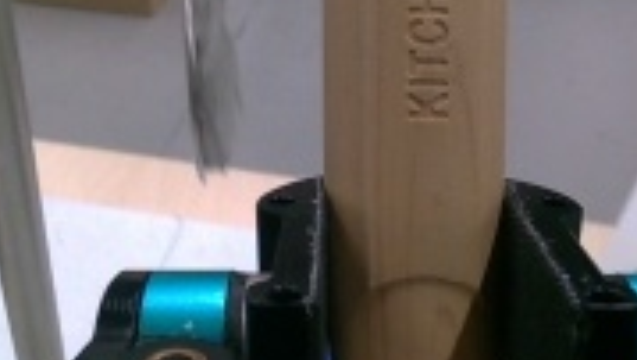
the spot at pixel 62,87 depth (from camera) = 193.2 centimetres
camera range to the spot at pixel 94,294 = 48.7 centimetres
the spot at pixel 596,172 depth from viewpoint = 176.2 centimetres
farther of the spot at pixel 222,329 and the spot at pixel 90,294 = the spot at pixel 90,294
